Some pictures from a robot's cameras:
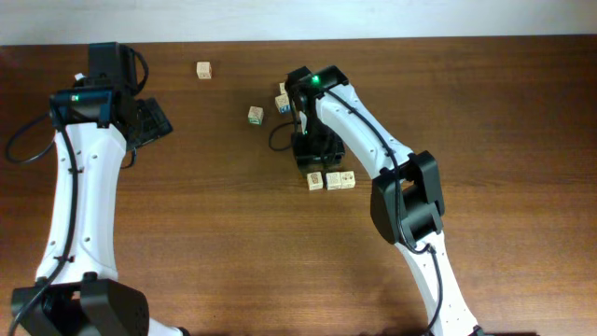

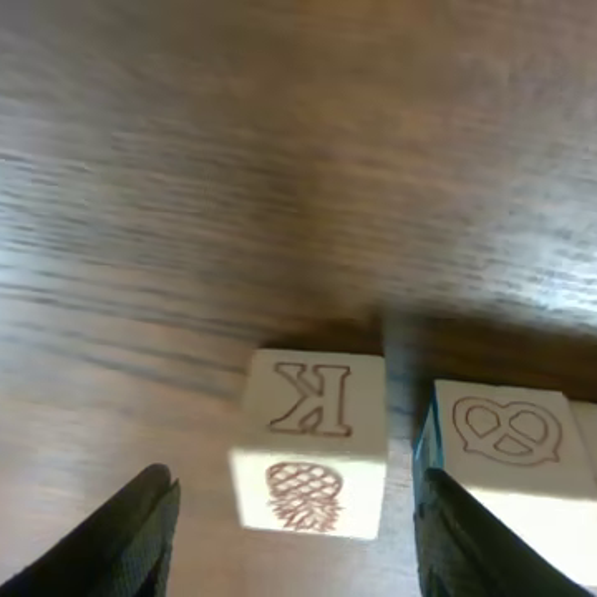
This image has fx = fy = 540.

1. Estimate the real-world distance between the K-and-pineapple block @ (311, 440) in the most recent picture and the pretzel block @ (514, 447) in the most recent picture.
approx. 0.042 metres
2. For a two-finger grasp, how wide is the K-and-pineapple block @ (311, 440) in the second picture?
approx. 0.028 metres
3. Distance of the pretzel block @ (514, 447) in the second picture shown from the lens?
approx. 0.111 metres
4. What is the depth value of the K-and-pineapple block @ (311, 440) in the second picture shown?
approx. 0.107 metres
